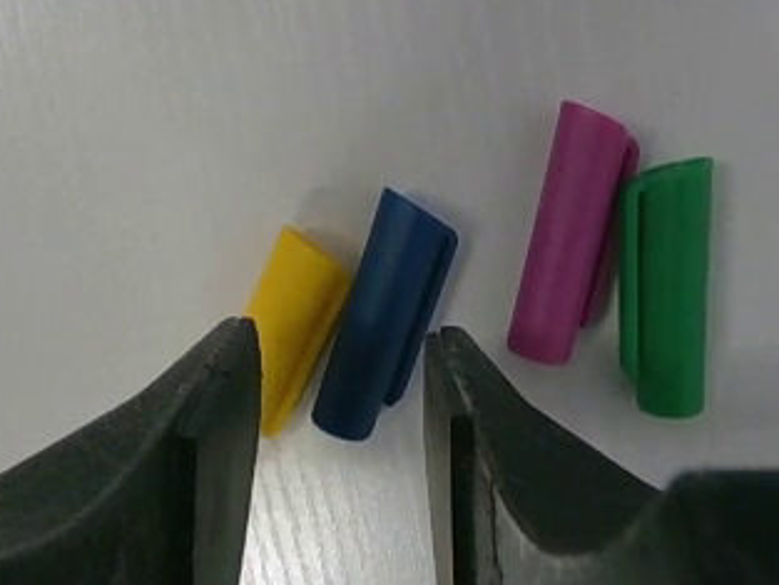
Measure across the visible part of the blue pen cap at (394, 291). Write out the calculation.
Real span ≈ 4.1 cm
Edges: (346, 439), (422, 210)
Span in pixels = √((422 - 346)² + (439 - 210)²) = 241 px
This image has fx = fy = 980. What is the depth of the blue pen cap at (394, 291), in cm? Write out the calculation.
Depth = focal length · real span / span in pixels = 980 · 4.1 / 241 = 16.7 cm
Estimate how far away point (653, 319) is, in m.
0.16
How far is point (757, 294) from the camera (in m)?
0.16
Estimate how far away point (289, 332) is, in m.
0.16
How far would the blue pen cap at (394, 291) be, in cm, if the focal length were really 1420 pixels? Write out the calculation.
Depth = focal length · real span / span in pixels = 1420 · 4.1 / 241 = 24.2 cm
